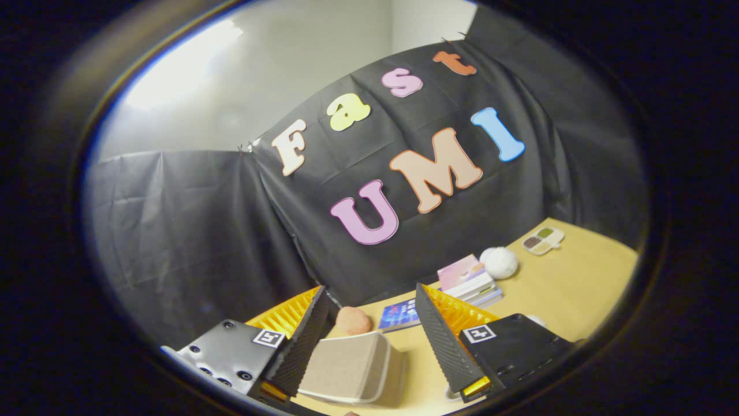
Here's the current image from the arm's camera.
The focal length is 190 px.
Say how much deeper the blue book @ (398, 315) sits than point (488, 274). Report lengths in metres.
0.084 m.

Say how much deeper point (354, 210) sits than the white fluffy ball @ (500, 263). Report lengths in metres.
0.435 m.

Say how much deeper point (309, 117) sits than point (373, 335). Report lengths in metres.
0.544 m.

Say how much deeper point (283, 122) sits than point (241, 253). Report lengths in metres.
0.174 m.

What depth does the camera see point (317, 141) at, in metres?
0.928 m.

Next, the distance between the blue book @ (398, 315) and point (241, 253). Report lengths in metres.
0.826 m.

How far from the white fluffy ball @ (500, 263) is point (309, 117), in metres?
1.215 m.

